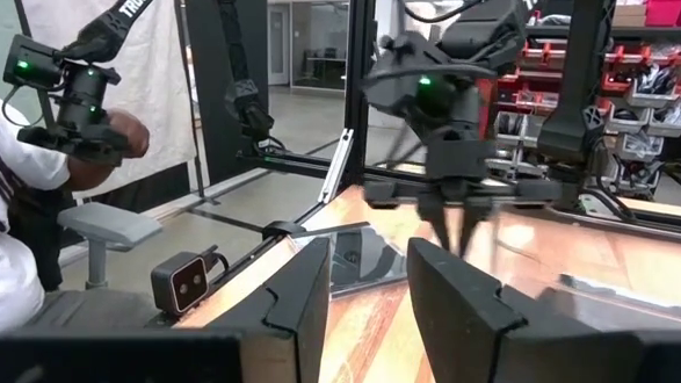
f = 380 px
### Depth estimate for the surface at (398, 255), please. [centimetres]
~49.2 centimetres.

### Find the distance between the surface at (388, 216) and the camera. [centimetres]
~60.3 centimetres.

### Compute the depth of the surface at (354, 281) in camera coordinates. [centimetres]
~43.5 centimetres.

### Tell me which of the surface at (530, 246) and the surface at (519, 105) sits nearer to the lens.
The surface at (530, 246).

